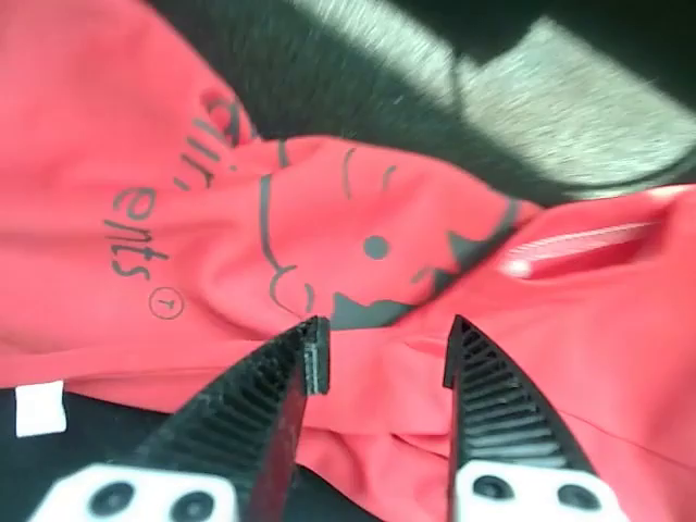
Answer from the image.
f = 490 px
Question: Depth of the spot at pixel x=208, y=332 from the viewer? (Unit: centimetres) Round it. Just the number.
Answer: 16

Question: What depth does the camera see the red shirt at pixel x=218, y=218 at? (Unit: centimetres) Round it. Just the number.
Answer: 16

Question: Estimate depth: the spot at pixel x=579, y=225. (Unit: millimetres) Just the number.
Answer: 164

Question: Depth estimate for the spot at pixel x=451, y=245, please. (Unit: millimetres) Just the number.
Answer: 167

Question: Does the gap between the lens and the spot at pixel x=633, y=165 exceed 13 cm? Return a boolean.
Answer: true

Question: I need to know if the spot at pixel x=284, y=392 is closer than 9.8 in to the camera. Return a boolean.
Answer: true

